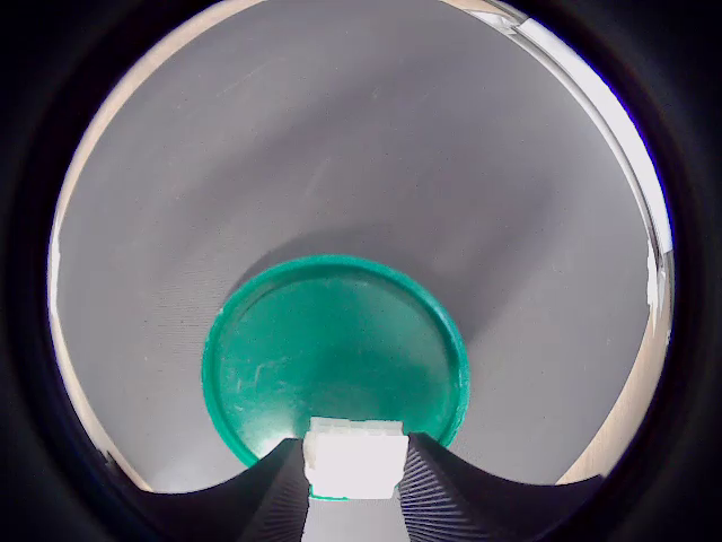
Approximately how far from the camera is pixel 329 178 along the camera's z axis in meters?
0.097

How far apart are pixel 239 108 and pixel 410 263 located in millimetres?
88

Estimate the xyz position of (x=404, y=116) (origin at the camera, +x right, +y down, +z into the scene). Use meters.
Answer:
(0.014, -0.059, 0.100)

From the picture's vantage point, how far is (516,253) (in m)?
0.101

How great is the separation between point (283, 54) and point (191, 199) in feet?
0.253

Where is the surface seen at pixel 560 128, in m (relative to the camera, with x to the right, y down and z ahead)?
(0.102, -0.079, 0.107)

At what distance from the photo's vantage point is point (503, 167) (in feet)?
0.335

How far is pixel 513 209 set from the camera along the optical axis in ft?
0.334

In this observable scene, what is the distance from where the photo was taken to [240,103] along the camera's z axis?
0.095 metres

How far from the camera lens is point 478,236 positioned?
100mm

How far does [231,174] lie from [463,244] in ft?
0.267

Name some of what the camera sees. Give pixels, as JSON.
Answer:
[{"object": "tiny white plastic terminal block", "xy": [353, 460]}]

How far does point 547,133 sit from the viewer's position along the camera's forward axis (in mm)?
105

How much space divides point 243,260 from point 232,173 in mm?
31

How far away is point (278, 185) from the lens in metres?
0.096
